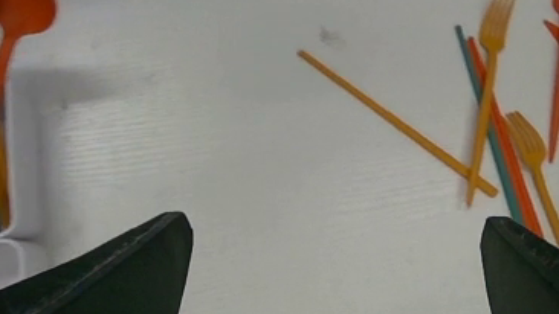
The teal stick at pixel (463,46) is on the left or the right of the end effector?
right
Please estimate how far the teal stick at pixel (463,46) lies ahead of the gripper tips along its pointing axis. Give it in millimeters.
294 millimetres
